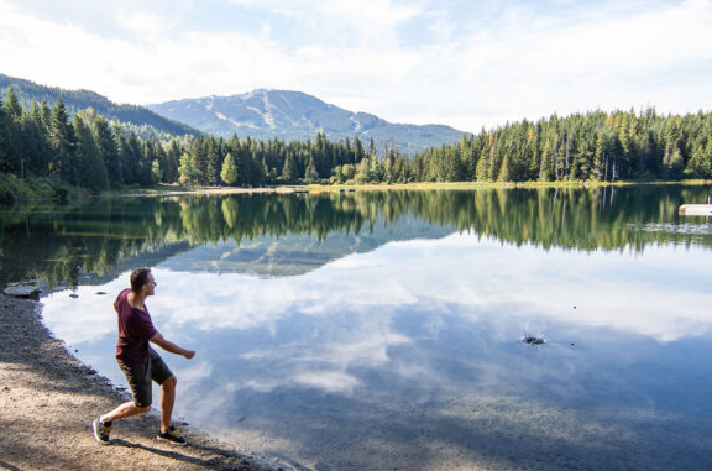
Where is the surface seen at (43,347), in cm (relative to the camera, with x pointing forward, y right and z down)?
(1217, -749, 271)

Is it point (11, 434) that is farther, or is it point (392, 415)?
point (392, 415)

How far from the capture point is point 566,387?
12.5m

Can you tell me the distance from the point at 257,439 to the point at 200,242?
1150 inches

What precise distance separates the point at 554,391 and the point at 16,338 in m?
12.6

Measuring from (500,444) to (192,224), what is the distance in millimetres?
44083

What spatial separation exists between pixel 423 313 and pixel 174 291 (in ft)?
31.3

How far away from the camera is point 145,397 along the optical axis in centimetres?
736

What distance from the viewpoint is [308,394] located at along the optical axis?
11.2 meters

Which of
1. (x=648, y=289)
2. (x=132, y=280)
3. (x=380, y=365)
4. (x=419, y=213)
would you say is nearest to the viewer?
(x=132, y=280)

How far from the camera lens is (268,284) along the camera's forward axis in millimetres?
22687

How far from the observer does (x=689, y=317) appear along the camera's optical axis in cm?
1912

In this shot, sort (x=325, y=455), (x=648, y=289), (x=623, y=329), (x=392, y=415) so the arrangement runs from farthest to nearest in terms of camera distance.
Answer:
1. (x=648, y=289)
2. (x=623, y=329)
3. (x=392, y=415)
4. (x=325, y=455)

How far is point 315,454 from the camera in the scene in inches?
341

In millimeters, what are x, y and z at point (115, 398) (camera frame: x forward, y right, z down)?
(9637, -4492, 3055)

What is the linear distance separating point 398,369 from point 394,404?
2182 millimetres

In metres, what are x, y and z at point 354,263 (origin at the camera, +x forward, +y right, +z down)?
(29.42, -0.28, 1.55)

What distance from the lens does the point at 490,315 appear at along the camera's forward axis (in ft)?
60.9

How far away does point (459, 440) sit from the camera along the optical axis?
9.57 meters

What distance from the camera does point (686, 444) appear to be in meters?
10.1

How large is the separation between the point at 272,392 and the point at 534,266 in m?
20.2

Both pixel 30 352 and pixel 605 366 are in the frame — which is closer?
pixel 30 352

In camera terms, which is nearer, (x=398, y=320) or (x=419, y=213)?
(x=398, y=320)
